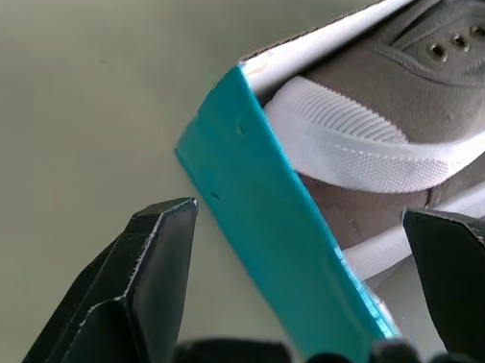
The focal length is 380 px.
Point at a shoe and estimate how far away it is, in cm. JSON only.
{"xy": [398, 111], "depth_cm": 12.0}
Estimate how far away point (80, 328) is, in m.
0.054
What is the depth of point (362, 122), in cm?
11.6
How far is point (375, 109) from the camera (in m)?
0.119
